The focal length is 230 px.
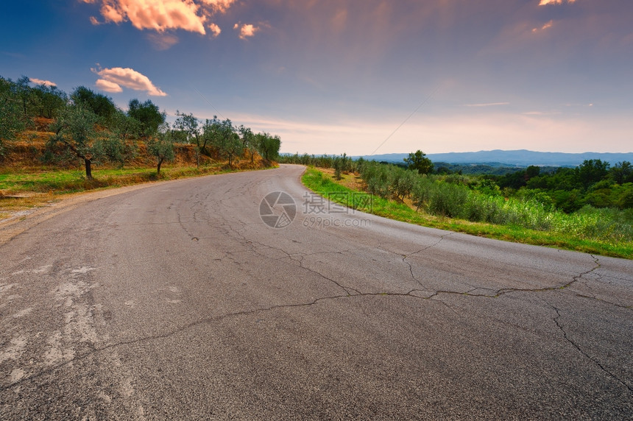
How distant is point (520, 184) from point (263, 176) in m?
81.9

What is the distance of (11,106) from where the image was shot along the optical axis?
45.0 ft

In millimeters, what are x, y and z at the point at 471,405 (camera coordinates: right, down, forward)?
(1325, 1671, 2006)

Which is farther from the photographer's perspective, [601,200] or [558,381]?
[601,200]

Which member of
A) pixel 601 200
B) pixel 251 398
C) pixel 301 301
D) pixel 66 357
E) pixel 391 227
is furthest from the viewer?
pixel 601 200

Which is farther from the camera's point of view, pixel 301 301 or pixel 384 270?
pixel 384 270

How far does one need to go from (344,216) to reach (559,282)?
6.79 metres

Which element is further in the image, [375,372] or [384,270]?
[384,270]

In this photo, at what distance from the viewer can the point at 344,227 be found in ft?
27.0

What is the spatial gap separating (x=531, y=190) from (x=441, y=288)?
66.3 metres

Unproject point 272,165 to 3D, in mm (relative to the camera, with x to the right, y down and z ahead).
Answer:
(-11262, -11451, 60312)

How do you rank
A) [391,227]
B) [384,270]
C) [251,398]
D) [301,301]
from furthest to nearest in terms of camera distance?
[391,227] > [384,270] > [301,301] > [251,398]

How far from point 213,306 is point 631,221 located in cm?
3996

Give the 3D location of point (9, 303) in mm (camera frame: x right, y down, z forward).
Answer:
(-4291, 1303, 3283)

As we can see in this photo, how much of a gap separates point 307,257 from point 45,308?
4.14 m

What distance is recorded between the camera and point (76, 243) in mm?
5695

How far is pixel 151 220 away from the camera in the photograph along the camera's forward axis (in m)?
8.07

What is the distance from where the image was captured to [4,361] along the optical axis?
2330 mm

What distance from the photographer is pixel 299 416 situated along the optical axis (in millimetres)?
1884

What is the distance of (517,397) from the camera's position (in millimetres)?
2102

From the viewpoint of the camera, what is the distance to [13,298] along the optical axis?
3.41m

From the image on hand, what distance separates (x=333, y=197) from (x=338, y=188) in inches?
222

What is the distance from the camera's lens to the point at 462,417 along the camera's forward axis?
6.24 ft
